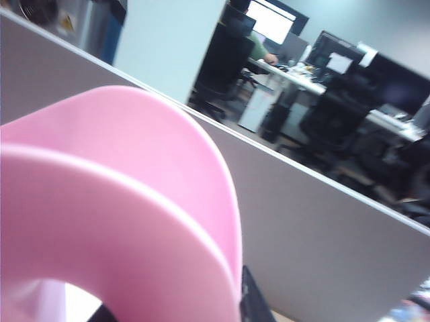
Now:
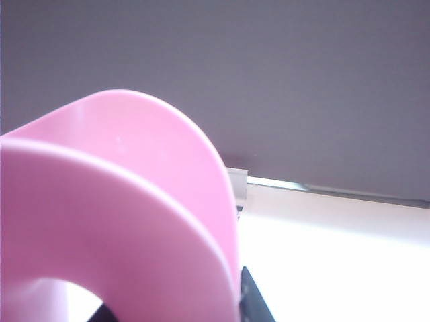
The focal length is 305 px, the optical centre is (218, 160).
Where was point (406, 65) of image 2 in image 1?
[316, 237]
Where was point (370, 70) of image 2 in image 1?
[292, 229]
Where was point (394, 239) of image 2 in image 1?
out of view
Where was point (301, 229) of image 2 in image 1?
out of view
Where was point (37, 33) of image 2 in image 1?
[26, 74]
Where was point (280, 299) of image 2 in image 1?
out of view
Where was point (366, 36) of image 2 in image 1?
[298, 209]
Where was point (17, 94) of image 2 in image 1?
out of view
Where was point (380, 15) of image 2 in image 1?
[312, 202]
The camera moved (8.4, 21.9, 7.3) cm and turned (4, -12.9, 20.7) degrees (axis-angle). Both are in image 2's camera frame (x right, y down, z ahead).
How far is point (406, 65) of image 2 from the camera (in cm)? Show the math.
Same point in image 1: (316, 237)
Lens distortion: small
With the camera's turn undone = (316, 237) rotated by (-4, 12.9, -20.7) degrees = (429, 211)
Disparity in y = 211 - 65 = 146 px
Pixels from centre = 211 - 160 = 51 px
Depth = (focal length * move down - pixels from centre * move ahead) / disparity = (305 * 21.9 - 51 * 7.3) / 146 = (6679.5 - 372.3) / 146 = 6307.2 / 146 = 43.2 cm
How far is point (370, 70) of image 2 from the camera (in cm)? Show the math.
Same point in image 1: (292, 229)
Lens distortion: small
With the camera's turn undone = (292, 229) rotated by (-4, 12.9, -20.7) degrees = (398, 212)
Disparity in y = 212 - 70 = 142 px
Pixels from centre = 212 - 160 = 52 px
Depth = (focal length * move down - pixels from centre * move ahead) / disparity = (305 * 21.9 - 52 * 7.3) / 142 = (6679.5 - 379.6) / 142 = 6299.9 / 142 = 44.4 cm
